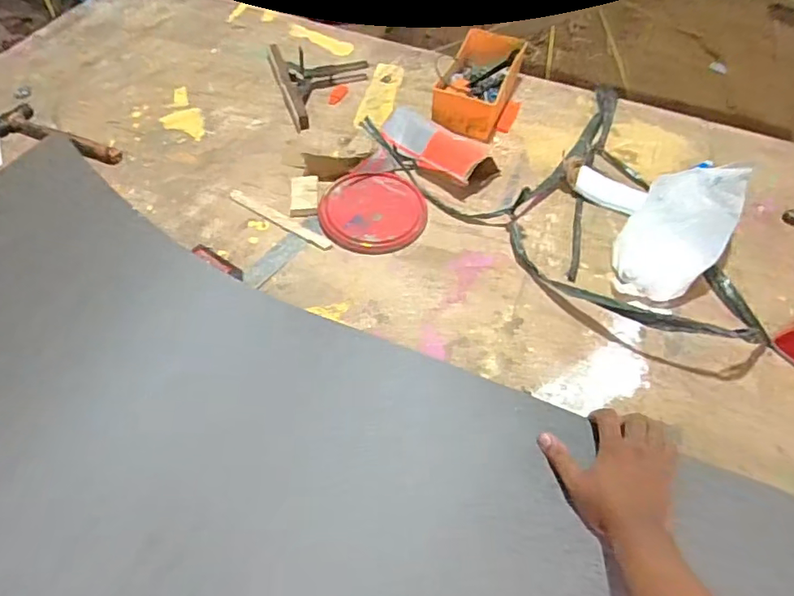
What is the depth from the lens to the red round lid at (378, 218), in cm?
86.4
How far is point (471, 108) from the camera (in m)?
1.00
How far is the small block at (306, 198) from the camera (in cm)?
88.5
